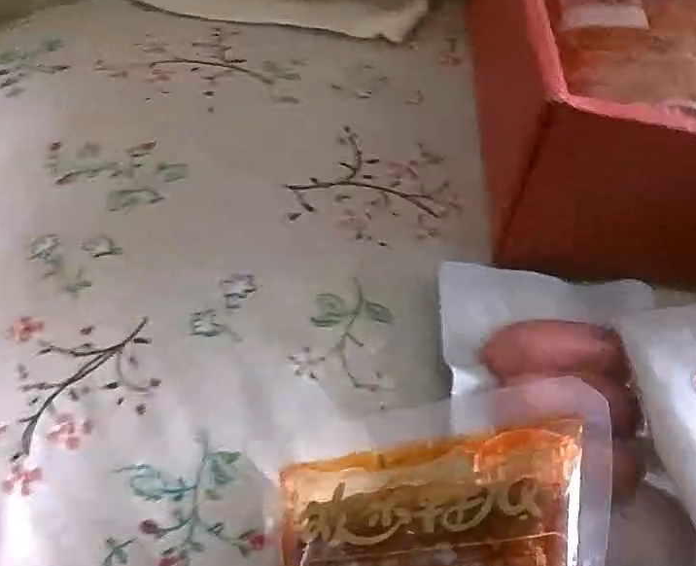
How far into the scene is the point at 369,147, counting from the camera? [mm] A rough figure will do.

247

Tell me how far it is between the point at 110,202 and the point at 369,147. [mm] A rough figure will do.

88

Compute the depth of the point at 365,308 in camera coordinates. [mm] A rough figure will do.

209

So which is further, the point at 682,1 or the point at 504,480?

point at 682,1

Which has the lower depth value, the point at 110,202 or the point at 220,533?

point at 220,533

